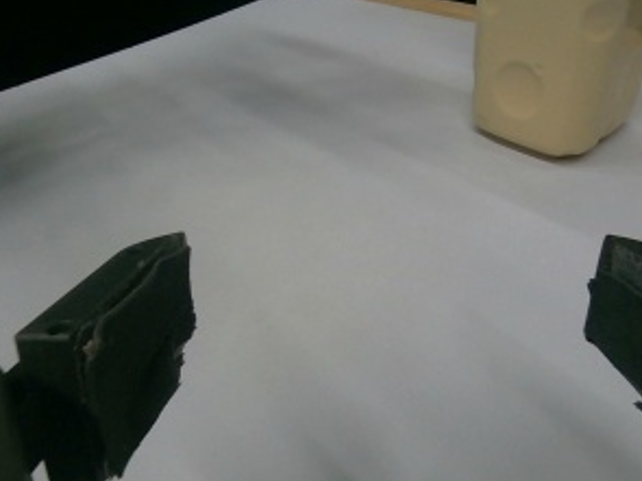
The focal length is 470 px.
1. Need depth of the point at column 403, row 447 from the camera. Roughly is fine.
17 centimeters.
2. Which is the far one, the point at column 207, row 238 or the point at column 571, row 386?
The point at column 207, row 238.
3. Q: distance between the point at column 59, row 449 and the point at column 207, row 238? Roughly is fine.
21 centimeters.
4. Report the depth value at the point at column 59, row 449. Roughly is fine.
7 centimeters.
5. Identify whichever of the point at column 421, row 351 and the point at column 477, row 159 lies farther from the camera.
The point at column 477, row 159.
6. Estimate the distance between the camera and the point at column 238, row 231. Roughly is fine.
28 centimeters.
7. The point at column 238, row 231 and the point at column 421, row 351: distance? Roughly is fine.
13 centimeters.
